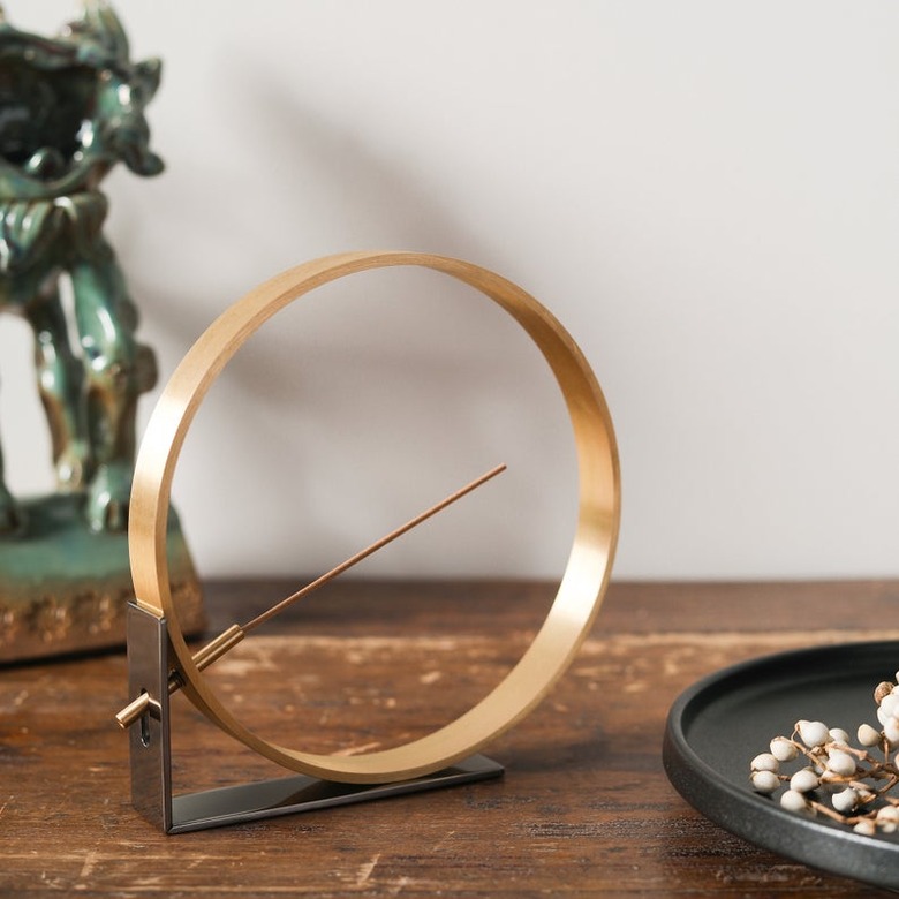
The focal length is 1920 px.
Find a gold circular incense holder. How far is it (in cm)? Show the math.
Pixel: (572, 583)
Edges: (143, 445), (604, 588)
Apparent size = √((604 - 143)² + (588 - 445)²) = 483 px
Actual size ≈ 14.4 cm
Depth = focal length · actual size / apparent size = 1920 · 14.4 / 483 = 57.2 cm
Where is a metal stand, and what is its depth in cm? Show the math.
Pixel: (244, 793)
Edges: (130, 731), (497, 776)
Apparent size = √((497 - 130)² + (776 - 731)²) = 370 px
Actual size ≈ 10.6 cm
Depth = focal length · actual size / apparent size = 1920 · 10.6 / 370 = 55.0 cm
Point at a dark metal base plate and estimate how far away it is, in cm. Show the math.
Pixel: (307, 794)
Edges: (173, 813), (500, 769)
Apparent size = √((500 - 173)² + (813 - 769)²) = 330 px
Actual size ≈ 9.6 cm
Depth = focal length · actual size / apparent size = 1920 · 9.6 / 330 = 55.9 cm
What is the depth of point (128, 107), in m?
0.723
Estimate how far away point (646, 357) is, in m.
0.801
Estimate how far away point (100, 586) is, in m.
0.723
